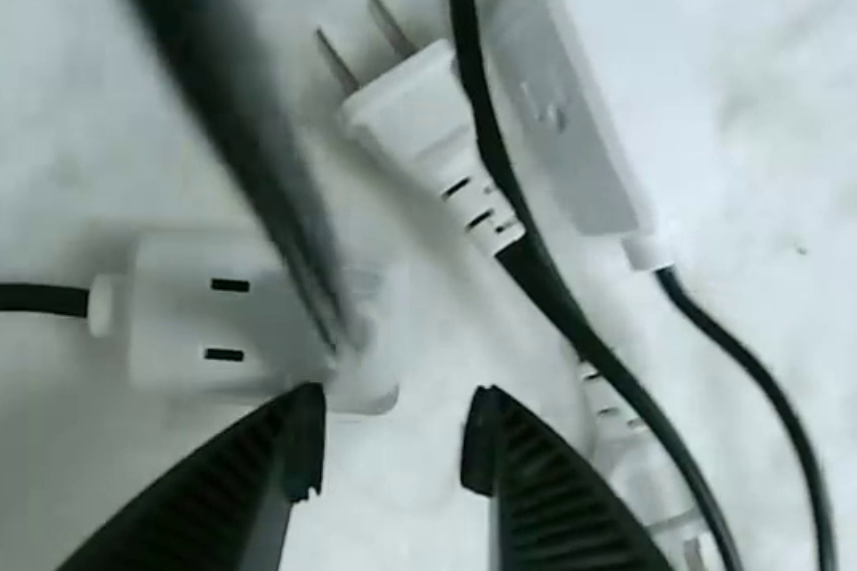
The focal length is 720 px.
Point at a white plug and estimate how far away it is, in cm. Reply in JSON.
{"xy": [587, 39], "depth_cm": 11.3}
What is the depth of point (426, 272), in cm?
14.4
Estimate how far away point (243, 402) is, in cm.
14.0
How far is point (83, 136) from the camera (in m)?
0.138
